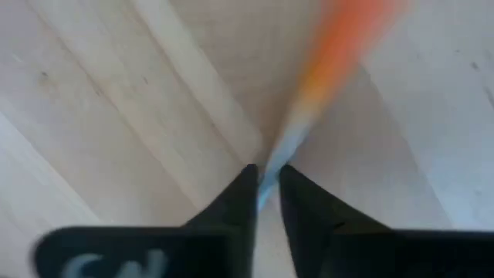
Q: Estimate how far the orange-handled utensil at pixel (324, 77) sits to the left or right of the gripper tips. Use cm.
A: Right 1.8 cm.
